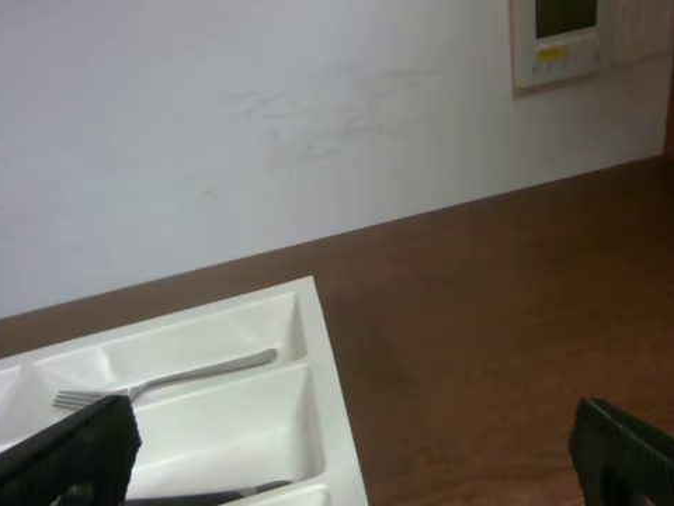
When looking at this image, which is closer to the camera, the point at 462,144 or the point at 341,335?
the point at 341,335

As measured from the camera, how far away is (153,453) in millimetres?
335

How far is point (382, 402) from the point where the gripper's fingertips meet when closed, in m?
0.26

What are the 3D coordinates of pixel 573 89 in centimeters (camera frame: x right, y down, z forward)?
(31.6, -21.8, 59.5)

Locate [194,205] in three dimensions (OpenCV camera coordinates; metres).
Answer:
(-0.183, -0.061, 0.593)

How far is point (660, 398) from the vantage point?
29.2cm

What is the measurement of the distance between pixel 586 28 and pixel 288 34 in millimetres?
371

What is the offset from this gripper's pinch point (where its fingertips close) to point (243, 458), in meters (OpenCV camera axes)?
(-0.068, 0.111, 0.227)

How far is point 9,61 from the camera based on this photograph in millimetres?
502

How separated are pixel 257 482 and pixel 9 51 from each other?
518mm

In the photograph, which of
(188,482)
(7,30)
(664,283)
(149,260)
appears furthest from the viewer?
(149,260)

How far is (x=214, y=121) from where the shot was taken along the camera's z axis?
0.56m

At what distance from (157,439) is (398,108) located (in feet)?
1.48

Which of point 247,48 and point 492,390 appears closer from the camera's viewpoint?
point 492,390

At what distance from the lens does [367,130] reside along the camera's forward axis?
0.58 m

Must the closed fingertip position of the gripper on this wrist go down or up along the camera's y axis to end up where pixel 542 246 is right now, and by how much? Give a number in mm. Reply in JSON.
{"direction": "up", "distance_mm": 41}

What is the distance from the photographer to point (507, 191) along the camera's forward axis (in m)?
0.65

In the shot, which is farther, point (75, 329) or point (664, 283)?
point (75, 329)

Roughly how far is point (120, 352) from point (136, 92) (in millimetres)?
301

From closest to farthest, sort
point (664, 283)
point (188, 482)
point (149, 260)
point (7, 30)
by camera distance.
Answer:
point (188, 482) → point (664, 283) → point (7, 30) → point (149, 260)

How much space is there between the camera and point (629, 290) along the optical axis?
0.40 m

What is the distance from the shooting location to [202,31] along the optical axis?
51.4 centimetres

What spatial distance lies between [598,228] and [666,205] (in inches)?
3.72

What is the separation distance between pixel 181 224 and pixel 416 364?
1.231 feet

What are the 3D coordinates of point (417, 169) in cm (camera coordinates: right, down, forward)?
(11.0, -11.3, 61.3)

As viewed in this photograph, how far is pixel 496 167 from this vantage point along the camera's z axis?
62.7 cm

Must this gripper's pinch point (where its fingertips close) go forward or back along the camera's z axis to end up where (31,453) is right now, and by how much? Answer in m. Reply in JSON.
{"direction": "back", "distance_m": 0.026}
